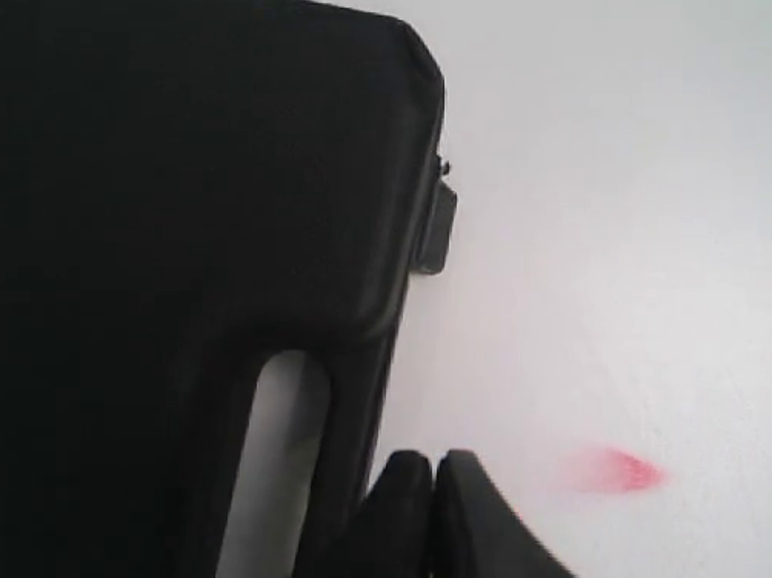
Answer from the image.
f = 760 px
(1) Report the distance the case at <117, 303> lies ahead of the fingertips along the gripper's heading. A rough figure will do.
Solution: 8 centimeters
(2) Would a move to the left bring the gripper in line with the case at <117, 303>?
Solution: yes
